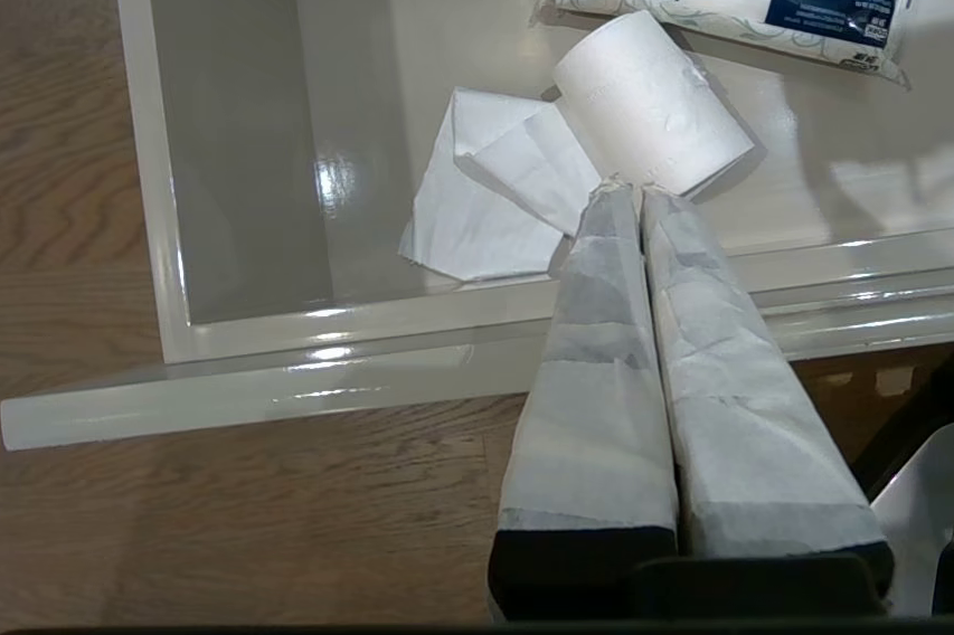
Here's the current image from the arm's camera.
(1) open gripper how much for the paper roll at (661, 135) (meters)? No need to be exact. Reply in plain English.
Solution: Looks like 0.10 metres.
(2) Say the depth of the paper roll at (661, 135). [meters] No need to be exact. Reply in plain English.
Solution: Roughly 0.39 metres.
